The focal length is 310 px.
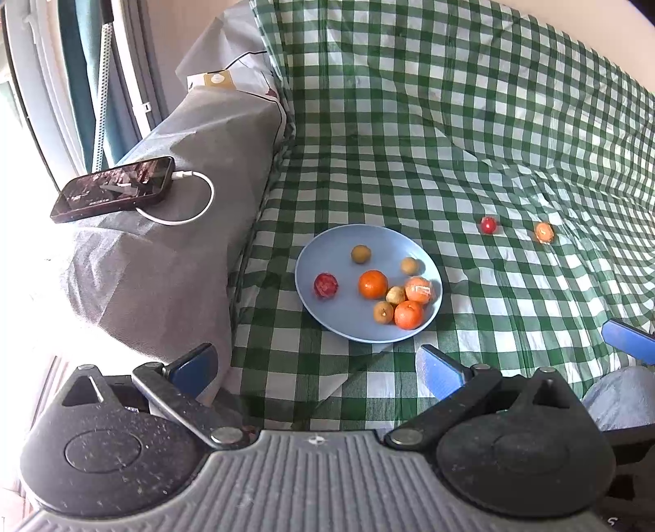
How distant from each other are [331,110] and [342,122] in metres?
0.04

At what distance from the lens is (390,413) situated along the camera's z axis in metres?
0.31

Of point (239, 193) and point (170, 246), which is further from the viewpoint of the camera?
point (239, 193)

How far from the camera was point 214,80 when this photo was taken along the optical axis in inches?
21.25

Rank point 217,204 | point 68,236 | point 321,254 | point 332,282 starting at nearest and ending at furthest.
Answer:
point 68,236, point 217,204, point 332,282, point 321,254

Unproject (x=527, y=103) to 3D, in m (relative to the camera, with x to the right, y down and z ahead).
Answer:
(0.531, -0.433, 0.552)

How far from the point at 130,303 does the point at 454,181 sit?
2.019ft

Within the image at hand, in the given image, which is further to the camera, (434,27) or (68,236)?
(434,27)

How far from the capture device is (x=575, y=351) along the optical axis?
334mm

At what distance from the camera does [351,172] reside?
0.59 meters

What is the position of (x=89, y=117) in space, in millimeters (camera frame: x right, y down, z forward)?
(-636, -432, 579)

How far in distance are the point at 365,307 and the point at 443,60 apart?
0.60 metres

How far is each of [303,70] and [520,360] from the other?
0.69 meters

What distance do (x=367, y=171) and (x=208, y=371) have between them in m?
0.56

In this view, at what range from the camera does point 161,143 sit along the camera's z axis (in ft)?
1.12

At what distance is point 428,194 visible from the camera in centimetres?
54.7

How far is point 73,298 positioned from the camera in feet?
0.65

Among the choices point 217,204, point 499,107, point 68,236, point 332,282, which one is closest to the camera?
point 68,236

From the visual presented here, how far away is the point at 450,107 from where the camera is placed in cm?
60.1

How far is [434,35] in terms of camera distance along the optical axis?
1.632ft

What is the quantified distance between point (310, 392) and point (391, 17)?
0.73 metres

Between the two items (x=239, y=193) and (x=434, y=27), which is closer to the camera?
(x=239, y=193)

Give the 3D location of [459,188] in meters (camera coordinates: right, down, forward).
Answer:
(0.291, -0.177, 0.569)
